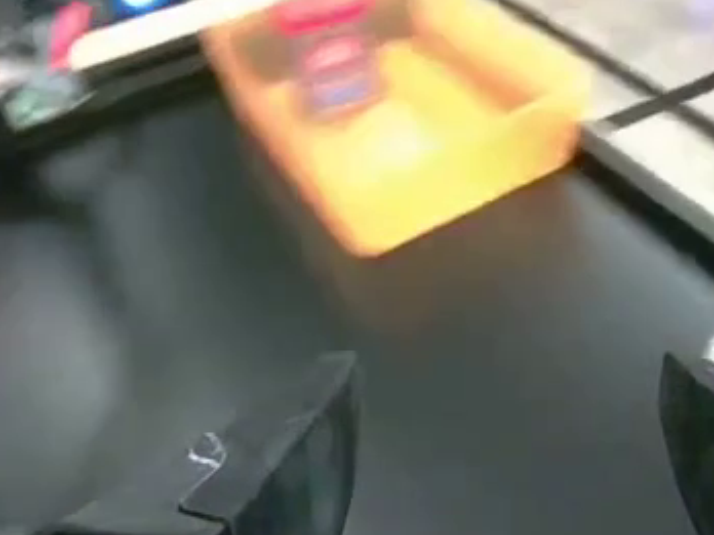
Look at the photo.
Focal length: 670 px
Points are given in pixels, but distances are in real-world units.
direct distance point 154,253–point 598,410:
29.8 cm
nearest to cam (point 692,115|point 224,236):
point 224,236
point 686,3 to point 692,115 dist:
73.7 cm
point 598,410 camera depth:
32.1 cm
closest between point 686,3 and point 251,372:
point 251,372
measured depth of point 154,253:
46.1 cm
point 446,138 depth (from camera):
49.4 cm
